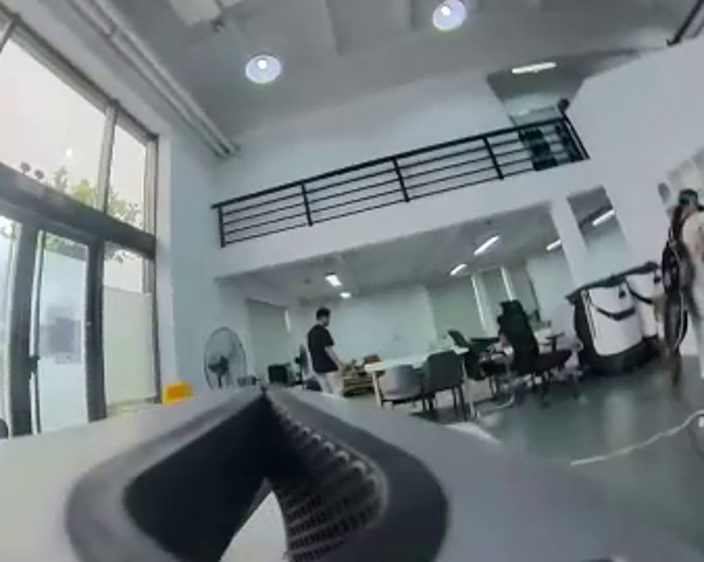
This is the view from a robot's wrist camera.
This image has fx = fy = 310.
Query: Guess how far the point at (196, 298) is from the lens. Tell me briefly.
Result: About 12.5ft from the camera.
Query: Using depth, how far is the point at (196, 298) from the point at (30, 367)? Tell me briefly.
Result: Estimated: 7.5ft.
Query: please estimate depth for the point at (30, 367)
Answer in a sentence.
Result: It's about 5.3ft away.
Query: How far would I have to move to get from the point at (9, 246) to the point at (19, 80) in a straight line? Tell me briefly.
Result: Around 5.7ft.
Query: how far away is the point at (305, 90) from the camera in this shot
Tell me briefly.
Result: Around 16.5ft.
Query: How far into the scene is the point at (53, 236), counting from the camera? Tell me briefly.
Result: 6.4ft from the camera.
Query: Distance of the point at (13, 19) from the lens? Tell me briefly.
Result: 4.0ft.
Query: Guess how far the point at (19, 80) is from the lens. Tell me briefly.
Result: 5.0ft or so.
